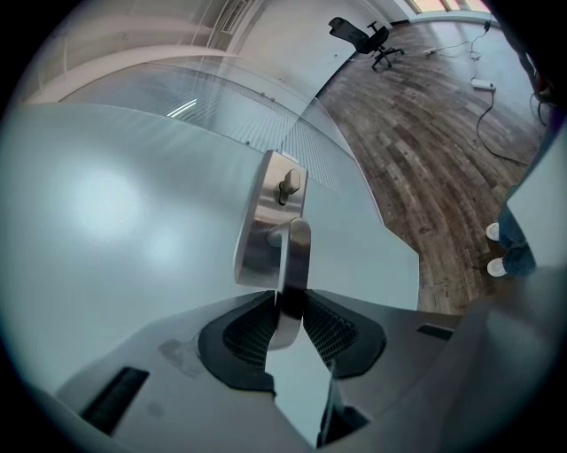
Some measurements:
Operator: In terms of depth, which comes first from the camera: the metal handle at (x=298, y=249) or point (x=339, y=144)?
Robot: metal handle at (x=298, y=249)
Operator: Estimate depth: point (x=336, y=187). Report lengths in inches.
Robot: 27.7
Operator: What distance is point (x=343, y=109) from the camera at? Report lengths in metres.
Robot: 1.834
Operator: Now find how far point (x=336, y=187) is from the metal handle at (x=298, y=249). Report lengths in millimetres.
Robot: 708
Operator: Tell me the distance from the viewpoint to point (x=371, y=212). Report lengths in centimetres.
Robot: 86.7
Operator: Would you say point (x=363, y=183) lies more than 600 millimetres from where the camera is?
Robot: Yes
